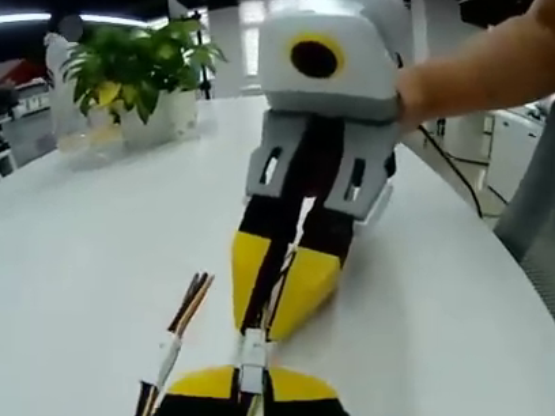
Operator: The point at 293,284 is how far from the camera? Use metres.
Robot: 0.126
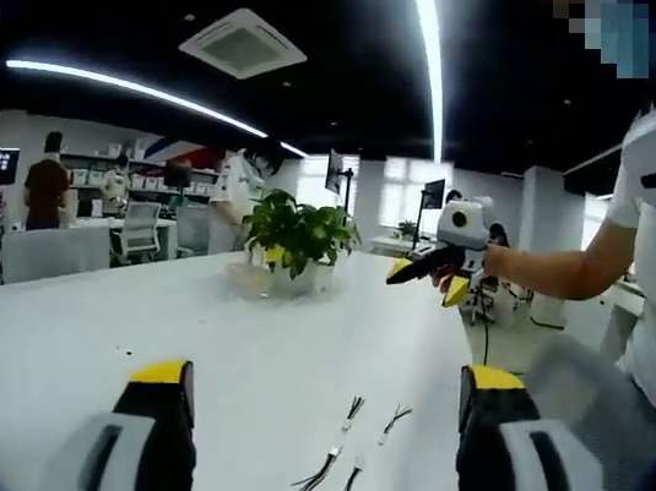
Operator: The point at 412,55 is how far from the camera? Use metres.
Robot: 2.050
